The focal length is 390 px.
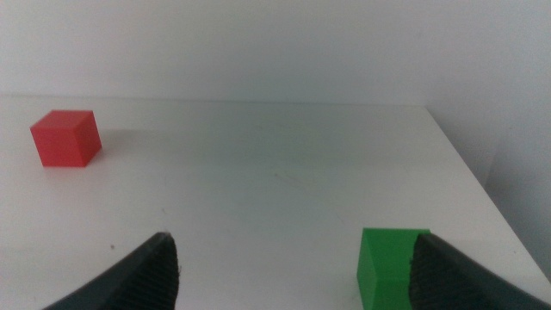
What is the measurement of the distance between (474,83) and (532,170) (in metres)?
0.156

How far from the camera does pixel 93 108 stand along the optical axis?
0.618 m

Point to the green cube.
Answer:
(392, 264)

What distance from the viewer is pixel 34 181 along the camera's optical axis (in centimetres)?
43.4

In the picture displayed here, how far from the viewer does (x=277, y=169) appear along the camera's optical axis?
460 millimetres

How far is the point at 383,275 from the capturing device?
24.5cm

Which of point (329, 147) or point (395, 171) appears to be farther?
point (329, 147)

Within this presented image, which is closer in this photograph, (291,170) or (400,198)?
(400,198)

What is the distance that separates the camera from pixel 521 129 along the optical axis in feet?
1.956

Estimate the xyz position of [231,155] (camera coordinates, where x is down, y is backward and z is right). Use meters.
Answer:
(-0.002, -0.489, -0.049)

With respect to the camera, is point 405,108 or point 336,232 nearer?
point 336,232

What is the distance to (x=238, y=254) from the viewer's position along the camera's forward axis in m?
0.336

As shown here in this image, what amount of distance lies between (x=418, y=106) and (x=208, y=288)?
18.81 inches

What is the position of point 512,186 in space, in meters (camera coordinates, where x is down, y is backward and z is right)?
(0.046, -0.615, 0.382)

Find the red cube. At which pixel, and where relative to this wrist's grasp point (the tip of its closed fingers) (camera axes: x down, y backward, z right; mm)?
[66,137], offset (-54, -322, -237)

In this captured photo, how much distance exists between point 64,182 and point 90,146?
0.059 metres

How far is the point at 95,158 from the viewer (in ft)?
1.574

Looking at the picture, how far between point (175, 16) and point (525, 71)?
53.4 cm

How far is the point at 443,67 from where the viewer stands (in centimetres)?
60.5
